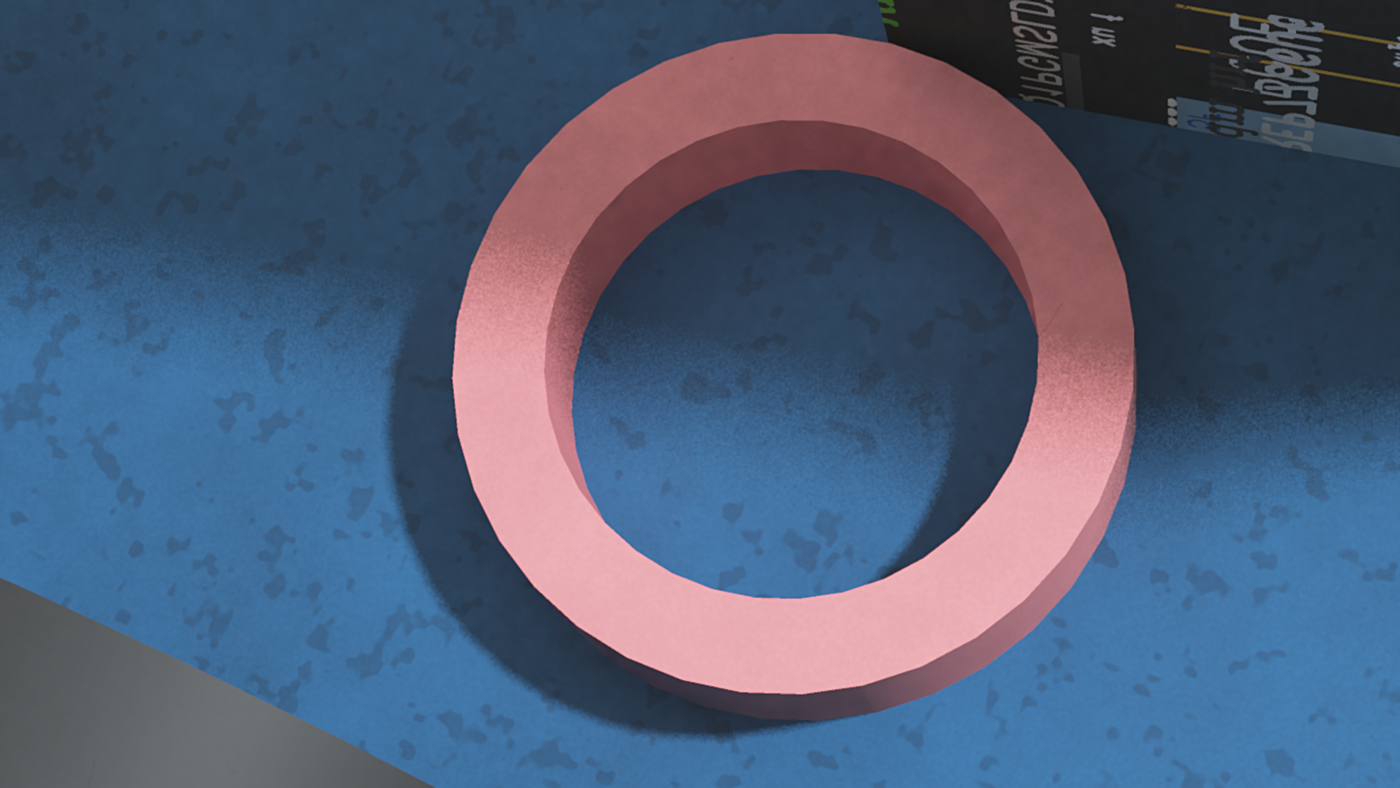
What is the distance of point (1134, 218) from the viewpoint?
539 millimetres

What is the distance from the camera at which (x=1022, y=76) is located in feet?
1.757

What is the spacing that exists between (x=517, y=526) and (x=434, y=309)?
52mm

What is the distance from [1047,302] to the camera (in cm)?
51.3

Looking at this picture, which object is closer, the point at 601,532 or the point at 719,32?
the point at 601,532

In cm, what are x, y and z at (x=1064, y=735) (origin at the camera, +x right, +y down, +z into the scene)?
(5.6, 5.2, 52.0)

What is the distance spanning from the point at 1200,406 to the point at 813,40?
0.273ft

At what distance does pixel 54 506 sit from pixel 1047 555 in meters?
0.165

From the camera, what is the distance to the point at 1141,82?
525 millimetres

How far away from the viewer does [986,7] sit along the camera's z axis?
510 mm

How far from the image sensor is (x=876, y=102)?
1.722 feet

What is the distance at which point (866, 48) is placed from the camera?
20.77 inches

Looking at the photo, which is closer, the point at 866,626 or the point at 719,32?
the point at 866,626

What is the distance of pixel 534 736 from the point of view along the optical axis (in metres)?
0.531

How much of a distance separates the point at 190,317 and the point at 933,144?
128mm

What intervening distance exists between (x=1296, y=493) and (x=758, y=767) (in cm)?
9.4

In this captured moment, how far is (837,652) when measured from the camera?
50.4 centimetres

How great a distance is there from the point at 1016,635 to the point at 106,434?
0.153 metres

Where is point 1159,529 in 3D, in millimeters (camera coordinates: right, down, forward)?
(71, 21, 526)

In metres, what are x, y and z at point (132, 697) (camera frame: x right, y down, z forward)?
(-0.064, 0.034, 0.383)
